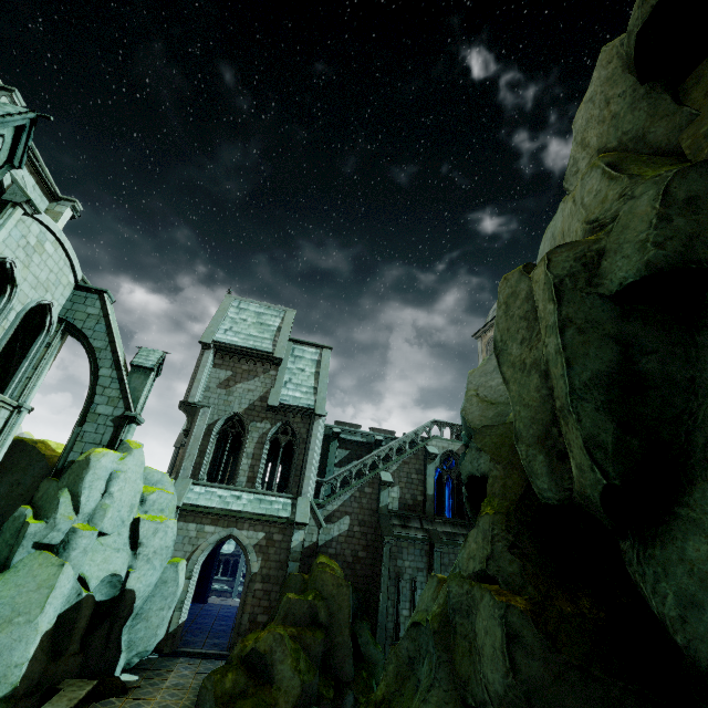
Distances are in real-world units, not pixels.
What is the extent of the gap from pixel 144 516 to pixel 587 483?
54.5ft

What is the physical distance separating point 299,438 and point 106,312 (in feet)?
41.1

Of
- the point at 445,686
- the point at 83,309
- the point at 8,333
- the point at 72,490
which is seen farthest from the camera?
the point at 83,309

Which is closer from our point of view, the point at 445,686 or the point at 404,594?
the point at 445,686

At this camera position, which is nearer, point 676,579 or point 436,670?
point 676,579

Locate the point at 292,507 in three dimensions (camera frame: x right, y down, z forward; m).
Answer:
(-3.54, 8.83, 20.41)

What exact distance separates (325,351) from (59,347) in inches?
638

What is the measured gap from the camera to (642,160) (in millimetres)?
6566

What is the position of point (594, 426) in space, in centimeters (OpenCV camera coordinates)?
(363, 109, 534)

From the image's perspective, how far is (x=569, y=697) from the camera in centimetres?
547

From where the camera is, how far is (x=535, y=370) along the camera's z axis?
284 inches

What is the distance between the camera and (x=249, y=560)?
1861 cm

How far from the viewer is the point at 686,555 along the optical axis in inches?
180

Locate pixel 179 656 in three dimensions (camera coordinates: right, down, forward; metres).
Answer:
(-8.04, 13.96, 16.33)

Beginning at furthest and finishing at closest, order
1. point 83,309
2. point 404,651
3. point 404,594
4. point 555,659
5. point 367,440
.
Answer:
point 367,440 → point 404,594 → point 83,309 → point 404,651 → point 555,659

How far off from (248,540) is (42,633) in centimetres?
914

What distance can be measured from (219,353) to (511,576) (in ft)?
69.5

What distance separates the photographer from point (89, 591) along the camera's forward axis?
41.4ft

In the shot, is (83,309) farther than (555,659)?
Yes

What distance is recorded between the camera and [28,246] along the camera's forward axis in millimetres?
14391

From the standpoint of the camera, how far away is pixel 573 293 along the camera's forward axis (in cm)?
620

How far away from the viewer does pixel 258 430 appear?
2227cm

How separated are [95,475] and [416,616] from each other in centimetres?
1242
